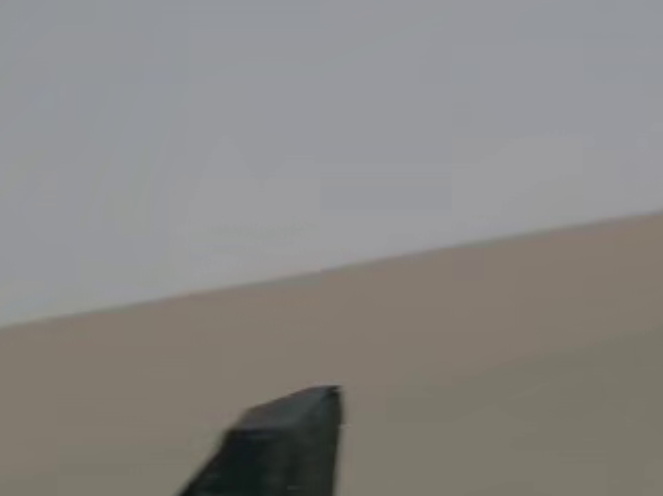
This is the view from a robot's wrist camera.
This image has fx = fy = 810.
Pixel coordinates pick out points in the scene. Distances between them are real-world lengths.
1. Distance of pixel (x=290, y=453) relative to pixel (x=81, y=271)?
Estimated: 0.484 meters.
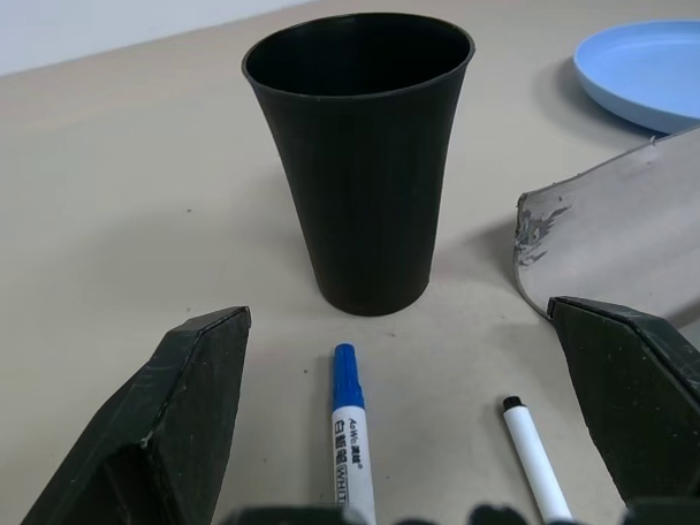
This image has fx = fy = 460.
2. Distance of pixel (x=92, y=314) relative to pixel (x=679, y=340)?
Estimated: 0.229 meters.
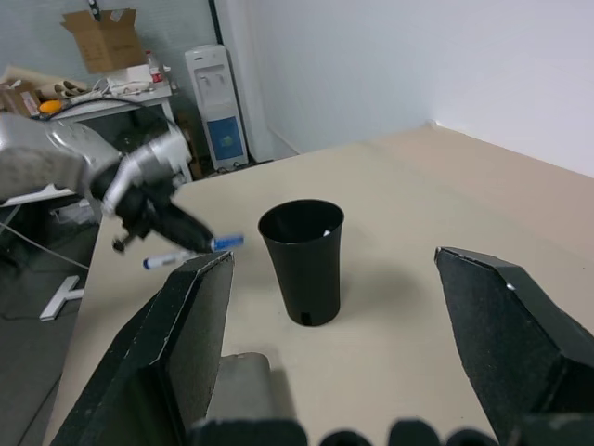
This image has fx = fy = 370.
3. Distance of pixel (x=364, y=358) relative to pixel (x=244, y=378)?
Estimated: 0.108 meters.
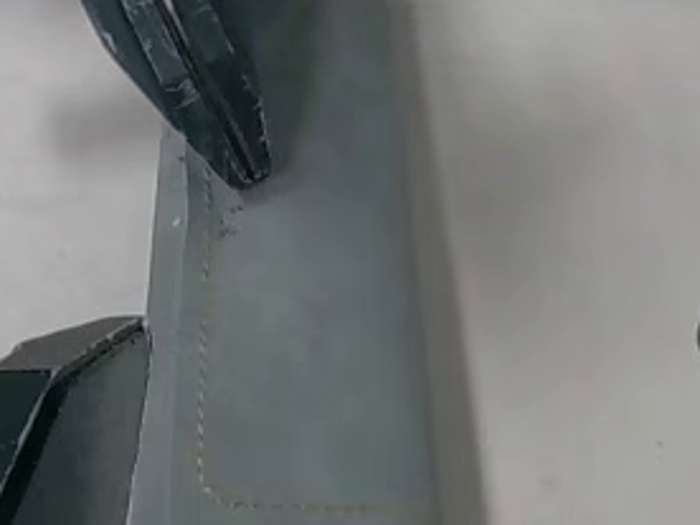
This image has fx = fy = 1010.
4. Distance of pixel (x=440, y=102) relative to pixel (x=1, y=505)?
Estimated: 0.210 meters.
